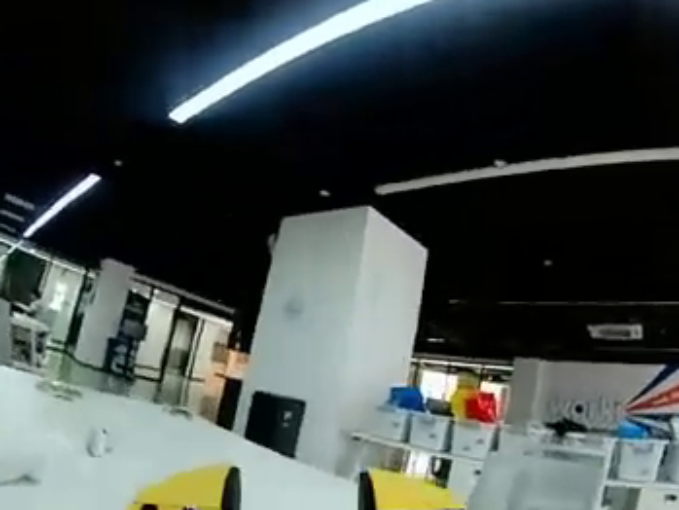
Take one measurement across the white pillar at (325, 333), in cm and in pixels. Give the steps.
Actual size ≈ 141.4 cm
Opposite edges: (259, 318), (411, 353)
Apparent size = √((411 − 259)² + (353 − 318)²) = 156 px
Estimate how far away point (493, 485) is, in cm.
112.5
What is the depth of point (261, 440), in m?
2.819
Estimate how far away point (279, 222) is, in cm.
437.0
